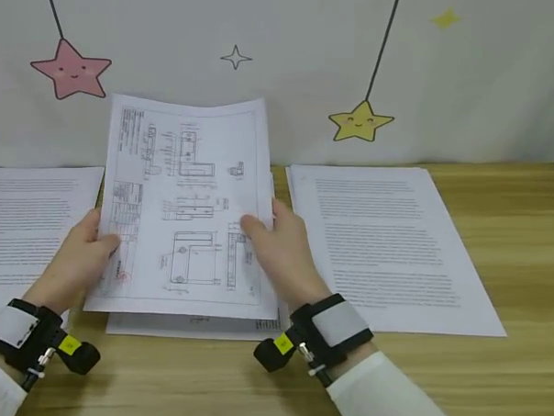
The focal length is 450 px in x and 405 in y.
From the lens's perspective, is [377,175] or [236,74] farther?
[377,175]

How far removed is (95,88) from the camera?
566 mm

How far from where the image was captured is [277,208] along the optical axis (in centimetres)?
53.3

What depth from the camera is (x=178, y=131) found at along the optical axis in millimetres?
572

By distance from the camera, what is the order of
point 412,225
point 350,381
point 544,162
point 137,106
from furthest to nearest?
point 544,162
point 412,225
point 137,106
point 350,381

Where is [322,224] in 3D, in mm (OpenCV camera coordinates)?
(62, 24, 667)

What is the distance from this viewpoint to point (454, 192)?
2.406 feet

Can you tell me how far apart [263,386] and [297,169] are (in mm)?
369

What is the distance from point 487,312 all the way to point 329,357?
0.250 metres

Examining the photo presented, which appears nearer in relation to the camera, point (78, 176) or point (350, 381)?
point (350, 381)

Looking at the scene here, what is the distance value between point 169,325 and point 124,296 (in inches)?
2.82

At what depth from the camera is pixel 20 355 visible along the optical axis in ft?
1.253

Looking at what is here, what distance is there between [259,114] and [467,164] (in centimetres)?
38.7

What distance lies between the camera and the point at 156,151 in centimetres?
55.7

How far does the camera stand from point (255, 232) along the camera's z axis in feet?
1.655

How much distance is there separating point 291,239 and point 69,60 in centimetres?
37.3

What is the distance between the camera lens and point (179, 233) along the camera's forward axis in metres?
0.528

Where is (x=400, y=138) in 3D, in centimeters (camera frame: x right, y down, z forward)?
(18.0, -11.6, 71.1)

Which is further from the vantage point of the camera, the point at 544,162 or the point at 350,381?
the point at 544,162

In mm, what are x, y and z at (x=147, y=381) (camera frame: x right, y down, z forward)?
(-138, 204, 481)

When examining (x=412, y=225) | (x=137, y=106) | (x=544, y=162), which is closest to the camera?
(x=137, y=106)

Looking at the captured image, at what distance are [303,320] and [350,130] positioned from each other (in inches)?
14.06

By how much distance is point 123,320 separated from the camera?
1.708 feet
